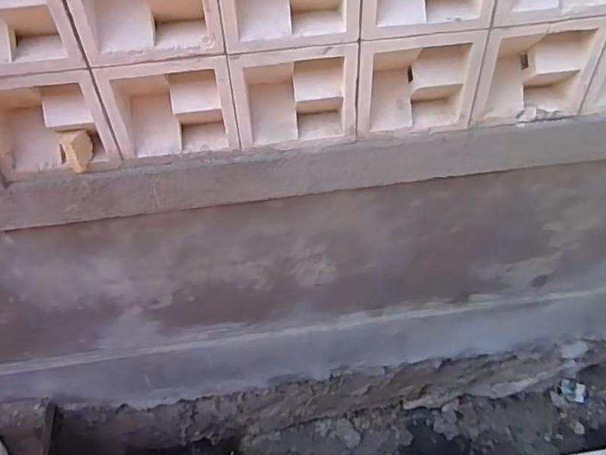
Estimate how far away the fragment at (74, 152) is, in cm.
88.9
